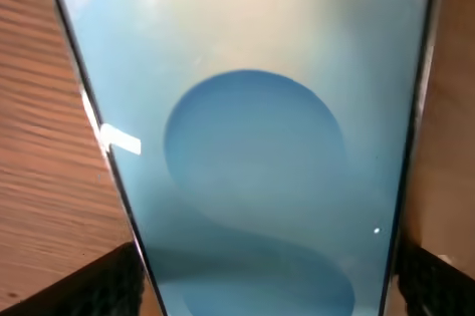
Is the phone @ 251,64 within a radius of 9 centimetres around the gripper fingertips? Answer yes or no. Yes
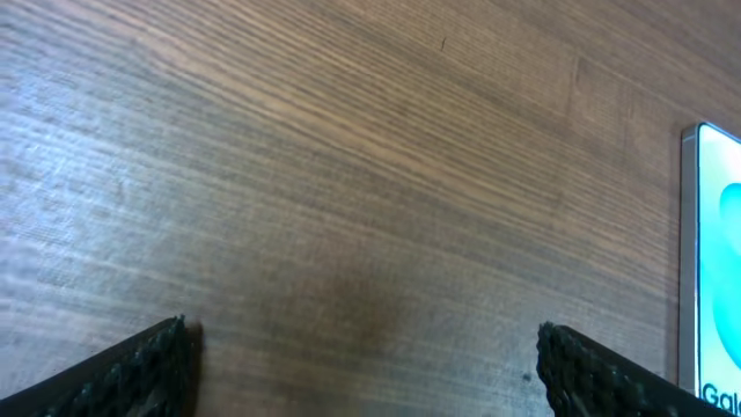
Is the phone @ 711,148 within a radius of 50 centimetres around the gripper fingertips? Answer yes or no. Yes
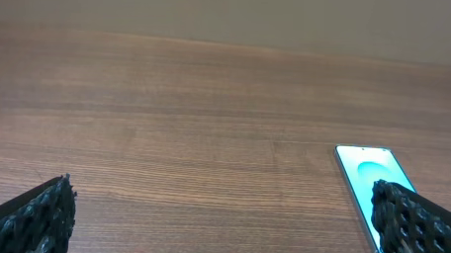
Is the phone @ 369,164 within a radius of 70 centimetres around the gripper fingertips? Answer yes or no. Yes
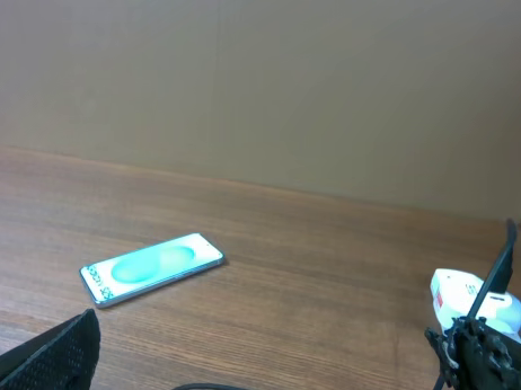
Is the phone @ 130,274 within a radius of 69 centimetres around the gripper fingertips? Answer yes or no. Yes
